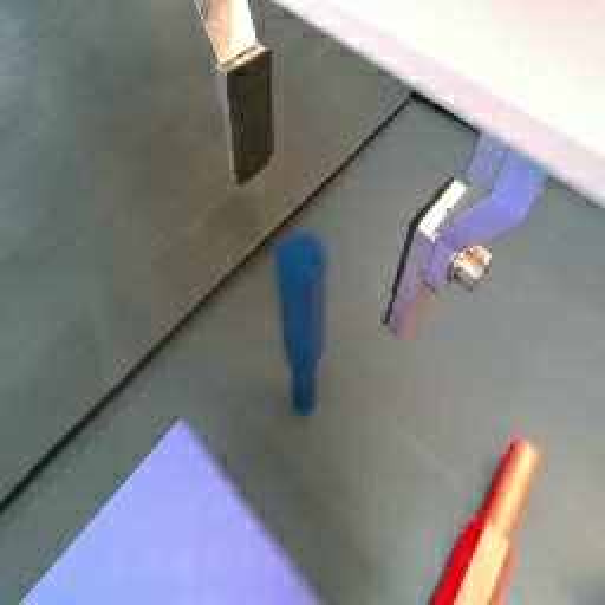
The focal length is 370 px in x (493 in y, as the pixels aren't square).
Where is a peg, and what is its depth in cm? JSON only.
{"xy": [303, 320], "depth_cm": 17.0}
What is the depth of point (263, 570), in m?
0.14
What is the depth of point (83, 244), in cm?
22.8
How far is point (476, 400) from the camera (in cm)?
23.3
